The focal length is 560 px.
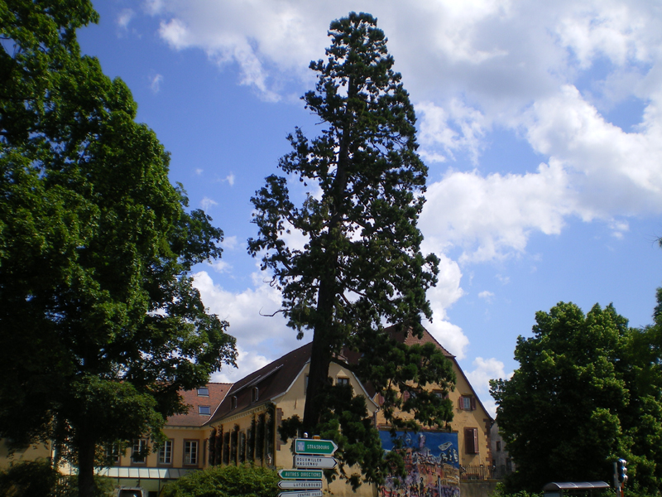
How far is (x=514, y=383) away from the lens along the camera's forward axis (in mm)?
31375

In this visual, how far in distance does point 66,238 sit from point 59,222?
1.60 ft

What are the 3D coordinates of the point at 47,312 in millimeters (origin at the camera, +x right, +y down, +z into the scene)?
(-10354, 2343, 20328)

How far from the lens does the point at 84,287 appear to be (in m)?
16.9

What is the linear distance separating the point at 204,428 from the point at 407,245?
34682 millimetres

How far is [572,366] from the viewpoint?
95.9 ft

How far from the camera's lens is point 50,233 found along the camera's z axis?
49.4ft

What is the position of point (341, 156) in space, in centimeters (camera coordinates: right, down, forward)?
(45, -405, 2441)

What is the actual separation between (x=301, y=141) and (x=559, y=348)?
18507 mm

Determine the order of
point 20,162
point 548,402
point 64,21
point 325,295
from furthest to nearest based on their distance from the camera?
point 548,402 > point 325,295 > point 64,21 > point 20,162

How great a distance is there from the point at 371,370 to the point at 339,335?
1732 millimetres

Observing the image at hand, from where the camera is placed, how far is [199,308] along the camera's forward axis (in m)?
24.0

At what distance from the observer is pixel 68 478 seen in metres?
28.2

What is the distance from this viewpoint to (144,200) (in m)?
19.3

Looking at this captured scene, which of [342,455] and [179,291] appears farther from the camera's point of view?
[179,291]

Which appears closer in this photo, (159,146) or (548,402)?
(159,146)

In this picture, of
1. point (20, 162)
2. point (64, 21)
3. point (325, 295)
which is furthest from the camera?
point (325, 295)

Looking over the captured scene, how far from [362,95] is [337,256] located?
7695mm

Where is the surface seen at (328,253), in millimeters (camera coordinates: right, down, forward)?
(-111, 175, 21422)

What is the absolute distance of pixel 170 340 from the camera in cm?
2234

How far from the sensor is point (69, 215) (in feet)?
51.6

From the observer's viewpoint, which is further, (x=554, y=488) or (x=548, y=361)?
(x=548, y=361)

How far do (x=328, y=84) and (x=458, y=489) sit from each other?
27.2 metres
